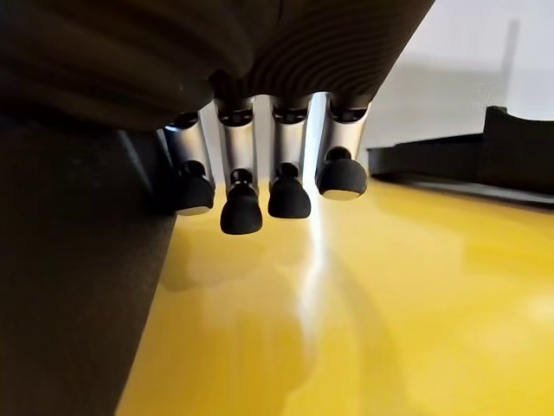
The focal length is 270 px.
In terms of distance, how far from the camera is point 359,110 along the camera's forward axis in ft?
0.295

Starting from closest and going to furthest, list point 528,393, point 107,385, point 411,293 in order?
point 107,385
point 528,393
point 411,293

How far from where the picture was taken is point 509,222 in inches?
7.09

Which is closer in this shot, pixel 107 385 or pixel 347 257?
pixel 107 385

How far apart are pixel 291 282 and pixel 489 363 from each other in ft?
0.258

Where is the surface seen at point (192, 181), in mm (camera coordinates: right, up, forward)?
(-25, 14, 96)

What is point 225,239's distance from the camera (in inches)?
6.76

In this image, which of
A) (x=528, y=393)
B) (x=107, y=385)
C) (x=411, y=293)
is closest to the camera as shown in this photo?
(x=107, y=385)

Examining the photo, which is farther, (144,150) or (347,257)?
(347,257)

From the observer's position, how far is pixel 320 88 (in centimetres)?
8.0

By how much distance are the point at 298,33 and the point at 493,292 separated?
0.448 ft

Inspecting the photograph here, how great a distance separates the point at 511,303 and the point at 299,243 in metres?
0.100

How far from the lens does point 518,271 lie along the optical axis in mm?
135

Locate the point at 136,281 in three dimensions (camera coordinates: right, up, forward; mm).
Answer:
(-33, -15, 71)

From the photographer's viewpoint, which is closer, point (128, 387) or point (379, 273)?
point (128, 387)

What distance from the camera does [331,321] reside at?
114mm

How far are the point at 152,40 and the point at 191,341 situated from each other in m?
0.099

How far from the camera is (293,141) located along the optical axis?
0.347 ft

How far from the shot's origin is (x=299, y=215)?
10.9cm

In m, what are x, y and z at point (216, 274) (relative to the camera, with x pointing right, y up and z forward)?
(-0.025, -0.028, 0.143)

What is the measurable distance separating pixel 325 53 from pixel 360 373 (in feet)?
0.323

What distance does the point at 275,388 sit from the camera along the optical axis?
0.090 m

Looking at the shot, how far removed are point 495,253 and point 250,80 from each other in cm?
16.1
